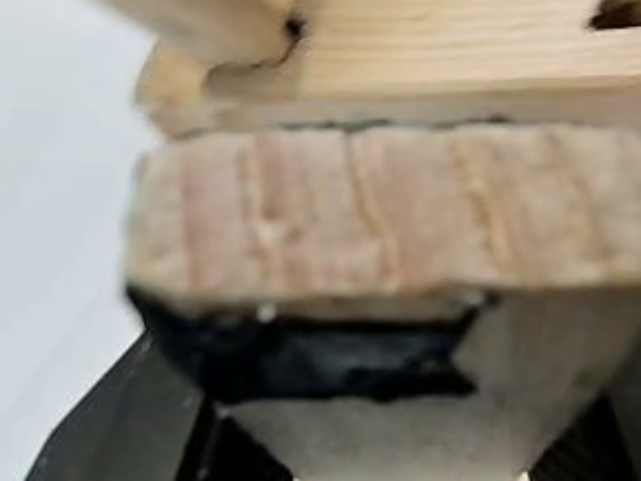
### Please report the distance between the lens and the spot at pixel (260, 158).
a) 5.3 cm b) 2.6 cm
a) 5.3 cm

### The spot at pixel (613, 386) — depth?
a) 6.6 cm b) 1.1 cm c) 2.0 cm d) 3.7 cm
a) 6.6 cm

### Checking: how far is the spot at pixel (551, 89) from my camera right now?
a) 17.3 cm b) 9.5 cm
a) 17.3 cm

